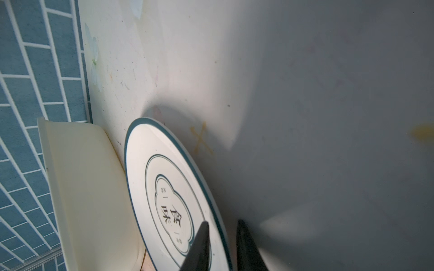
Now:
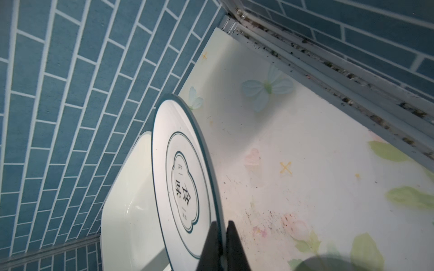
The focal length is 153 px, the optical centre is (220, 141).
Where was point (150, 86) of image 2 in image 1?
[22, 45]
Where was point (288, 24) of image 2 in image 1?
out of view
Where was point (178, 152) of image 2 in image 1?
moved
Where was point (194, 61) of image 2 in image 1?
out of view
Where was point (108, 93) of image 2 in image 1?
out of view
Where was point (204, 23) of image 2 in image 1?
out of view
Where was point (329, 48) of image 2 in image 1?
out of view
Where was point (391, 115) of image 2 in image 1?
out of view
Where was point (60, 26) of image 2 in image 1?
out of view
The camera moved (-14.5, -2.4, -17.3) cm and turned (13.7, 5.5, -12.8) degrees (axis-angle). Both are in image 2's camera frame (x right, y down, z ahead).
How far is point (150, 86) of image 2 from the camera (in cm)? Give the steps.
Same point in image 1: (22, 45)
Lens distortion: small, but non-square pixels can throw off triangulation
Depth by eye ≈ 47.0 cm
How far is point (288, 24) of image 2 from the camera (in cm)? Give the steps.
Same point in image 1: out of view, so can't triangulate
Depth by eye ≈ 32.0 cm
